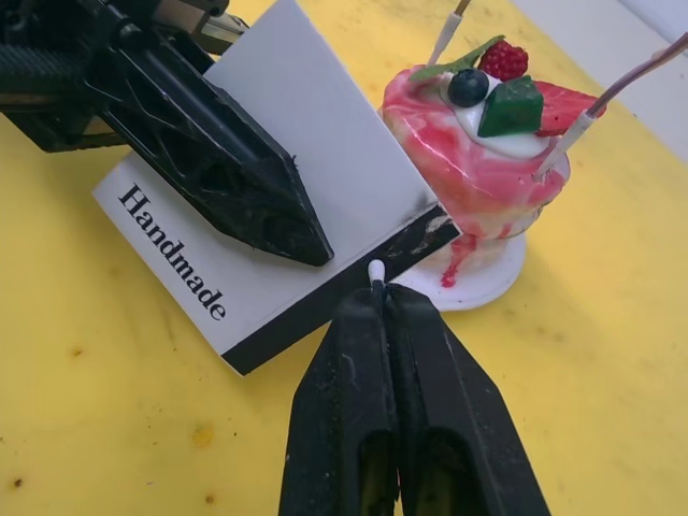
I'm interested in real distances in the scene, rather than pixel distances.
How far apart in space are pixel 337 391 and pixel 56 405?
0.376ft

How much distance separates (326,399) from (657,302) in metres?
0.261

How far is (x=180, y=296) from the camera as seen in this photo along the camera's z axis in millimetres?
129

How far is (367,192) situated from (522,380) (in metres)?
0.131

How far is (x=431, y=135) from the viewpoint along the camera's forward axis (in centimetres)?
15.8

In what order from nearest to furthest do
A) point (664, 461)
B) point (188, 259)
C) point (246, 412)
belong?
point (188, 259)
point (246, 412)
point (664, 461)

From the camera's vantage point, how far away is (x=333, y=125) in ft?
0.352

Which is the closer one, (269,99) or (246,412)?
(269,99)

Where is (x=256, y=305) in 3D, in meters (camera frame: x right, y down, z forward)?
(-0.025, 0.014, 0.124)

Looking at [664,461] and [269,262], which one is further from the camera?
[664,461]

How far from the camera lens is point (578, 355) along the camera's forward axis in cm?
20.7

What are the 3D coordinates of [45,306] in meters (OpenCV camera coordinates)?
(-0.102, 0.017, 0.145)

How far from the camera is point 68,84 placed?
105mm

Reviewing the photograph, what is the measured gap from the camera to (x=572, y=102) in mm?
165

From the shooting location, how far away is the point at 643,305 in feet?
0.790

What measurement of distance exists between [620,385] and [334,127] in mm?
194

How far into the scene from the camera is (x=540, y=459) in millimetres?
169

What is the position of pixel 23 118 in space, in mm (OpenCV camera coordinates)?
(-83, -36, 109)

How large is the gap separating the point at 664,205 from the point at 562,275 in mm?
143

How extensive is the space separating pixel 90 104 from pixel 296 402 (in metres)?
0.095

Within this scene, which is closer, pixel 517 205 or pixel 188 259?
pixel 188 259

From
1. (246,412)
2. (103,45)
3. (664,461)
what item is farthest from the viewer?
(664,461)

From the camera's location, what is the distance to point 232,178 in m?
0.106
